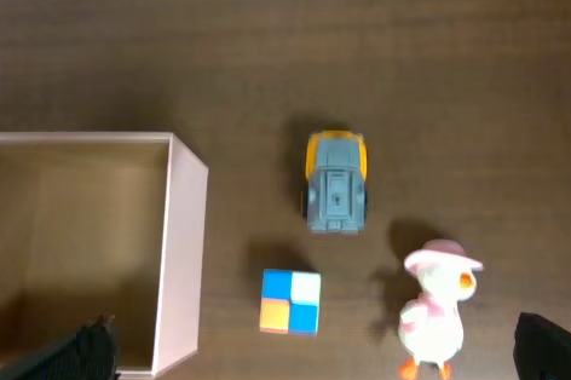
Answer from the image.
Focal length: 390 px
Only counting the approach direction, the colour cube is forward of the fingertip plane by 21 centimetres.
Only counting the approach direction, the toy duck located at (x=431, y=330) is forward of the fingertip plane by 19 centimetres.
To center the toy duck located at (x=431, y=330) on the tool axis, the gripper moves 11 centimetres to the right and 17 centimetres down.
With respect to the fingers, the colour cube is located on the left.
